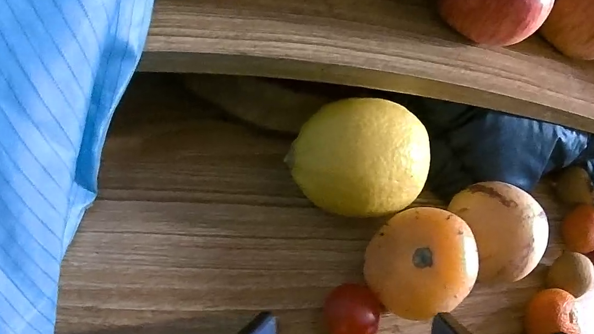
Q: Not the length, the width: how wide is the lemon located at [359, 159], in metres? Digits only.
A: 0.062
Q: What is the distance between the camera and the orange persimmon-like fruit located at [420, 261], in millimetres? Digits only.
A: 160
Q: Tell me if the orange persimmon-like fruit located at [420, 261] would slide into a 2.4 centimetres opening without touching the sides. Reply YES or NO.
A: NO.
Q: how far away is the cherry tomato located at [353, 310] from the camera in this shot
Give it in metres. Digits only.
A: 0.161
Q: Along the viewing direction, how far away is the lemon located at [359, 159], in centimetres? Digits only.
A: 16.2
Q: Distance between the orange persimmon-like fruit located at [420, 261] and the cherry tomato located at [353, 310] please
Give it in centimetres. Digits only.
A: 3.4
